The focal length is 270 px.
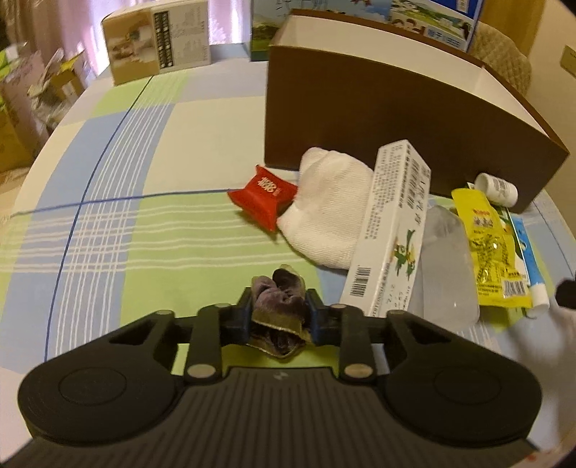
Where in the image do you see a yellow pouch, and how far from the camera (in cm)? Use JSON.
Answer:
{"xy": [485, 248], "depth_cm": 15.7}

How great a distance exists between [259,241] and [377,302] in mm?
102

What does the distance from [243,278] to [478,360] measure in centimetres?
15.6

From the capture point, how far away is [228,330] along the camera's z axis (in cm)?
9.9

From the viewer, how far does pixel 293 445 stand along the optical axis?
38 millimetres

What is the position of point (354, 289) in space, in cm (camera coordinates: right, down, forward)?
(4.2, 3.5, 14.8)

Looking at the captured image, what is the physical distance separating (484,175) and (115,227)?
1.110 ft

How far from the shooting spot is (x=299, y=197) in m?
0.197

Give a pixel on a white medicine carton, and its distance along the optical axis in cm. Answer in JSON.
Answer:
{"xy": [390, 230], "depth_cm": 14.7}

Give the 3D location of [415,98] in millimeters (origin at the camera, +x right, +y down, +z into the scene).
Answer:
(102, -99, 168)

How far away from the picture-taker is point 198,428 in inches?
1.59

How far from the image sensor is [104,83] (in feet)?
1.201

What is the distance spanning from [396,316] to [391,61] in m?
0.408

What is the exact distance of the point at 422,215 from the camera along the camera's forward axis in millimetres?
168

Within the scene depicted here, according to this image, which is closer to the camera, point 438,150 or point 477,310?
point 477,310

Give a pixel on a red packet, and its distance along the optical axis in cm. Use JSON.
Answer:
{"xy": [264, 196], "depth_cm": 20.0}

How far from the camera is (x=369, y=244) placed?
15.5 cm

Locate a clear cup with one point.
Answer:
[444,266]

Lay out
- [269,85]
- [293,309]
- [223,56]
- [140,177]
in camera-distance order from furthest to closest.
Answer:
1. [223,56]
2. [140,177]
3. [269,85]
4. [293,309]

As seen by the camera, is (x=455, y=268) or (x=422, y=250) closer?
(x=455, y=268)

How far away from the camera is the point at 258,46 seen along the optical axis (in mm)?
389

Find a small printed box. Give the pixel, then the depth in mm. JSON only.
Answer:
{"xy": [158, 43], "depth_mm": 327}

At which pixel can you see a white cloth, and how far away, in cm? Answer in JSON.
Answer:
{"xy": [329, 212], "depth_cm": 18.4}
